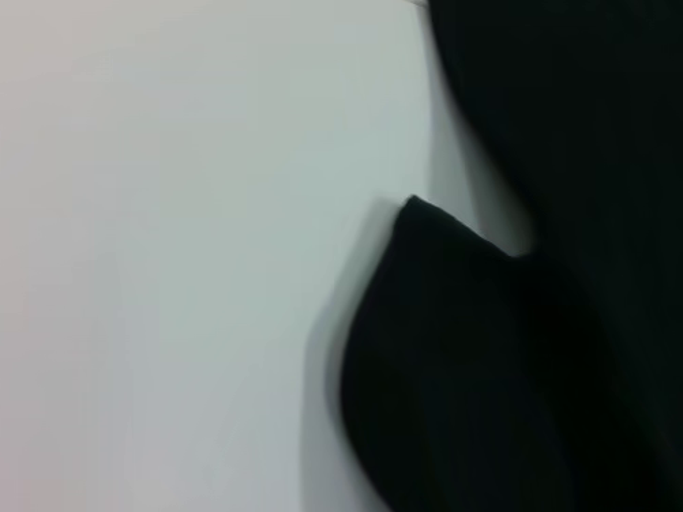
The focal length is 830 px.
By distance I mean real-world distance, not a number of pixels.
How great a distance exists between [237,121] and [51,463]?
0.14m

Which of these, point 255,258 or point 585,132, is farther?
point 585,132

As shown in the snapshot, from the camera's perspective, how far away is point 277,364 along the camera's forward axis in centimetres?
23.6

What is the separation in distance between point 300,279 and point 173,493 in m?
0.08

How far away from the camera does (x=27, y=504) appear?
184 millimetres

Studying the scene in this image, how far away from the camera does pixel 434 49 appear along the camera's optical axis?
369 mm

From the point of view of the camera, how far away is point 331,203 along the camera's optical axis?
0.933 feet

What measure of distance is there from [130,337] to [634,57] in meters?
0.32

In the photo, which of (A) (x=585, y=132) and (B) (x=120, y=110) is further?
(A) (x=585, y=132)

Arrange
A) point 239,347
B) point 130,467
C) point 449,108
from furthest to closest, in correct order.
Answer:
point 449,108 > point 239,347 > point 130,467

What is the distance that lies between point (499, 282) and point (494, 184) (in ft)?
0.16

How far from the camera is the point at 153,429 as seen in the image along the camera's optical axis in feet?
0.68

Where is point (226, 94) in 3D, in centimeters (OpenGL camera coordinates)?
(-4.0, 5.6, -29.2)

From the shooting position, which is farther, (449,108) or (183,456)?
(449,108)

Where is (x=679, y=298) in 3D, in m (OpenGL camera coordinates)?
(0.135, -0.017, -0.336)

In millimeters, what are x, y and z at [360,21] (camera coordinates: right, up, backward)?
(8, 98, -354)

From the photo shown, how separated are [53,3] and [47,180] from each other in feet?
0.26

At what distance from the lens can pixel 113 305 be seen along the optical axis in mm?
222

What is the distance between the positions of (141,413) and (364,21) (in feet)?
0.69

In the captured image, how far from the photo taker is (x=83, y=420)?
20.1cm

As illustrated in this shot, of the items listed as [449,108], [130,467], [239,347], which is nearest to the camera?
[130,467]

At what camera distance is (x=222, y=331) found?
0.23m

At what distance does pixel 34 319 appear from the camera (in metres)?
0.21
